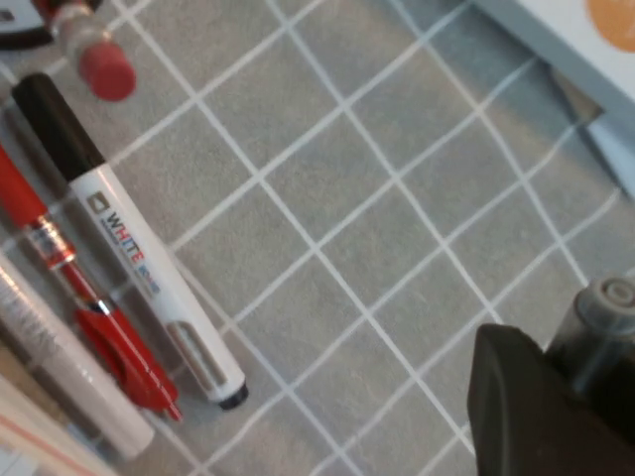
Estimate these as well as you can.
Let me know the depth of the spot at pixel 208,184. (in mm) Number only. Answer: 238
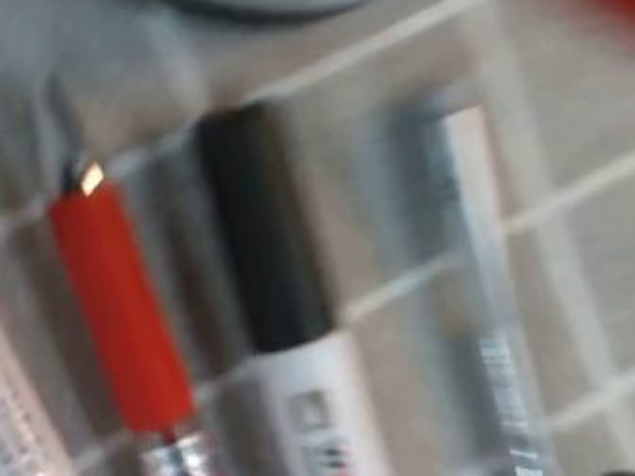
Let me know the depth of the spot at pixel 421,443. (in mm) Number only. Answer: 216
